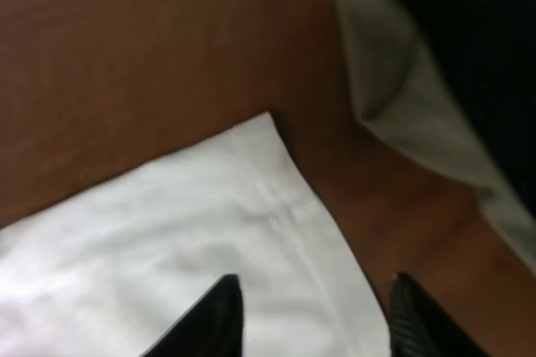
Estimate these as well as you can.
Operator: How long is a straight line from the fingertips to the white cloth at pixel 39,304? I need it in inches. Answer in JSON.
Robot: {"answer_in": 6.7}
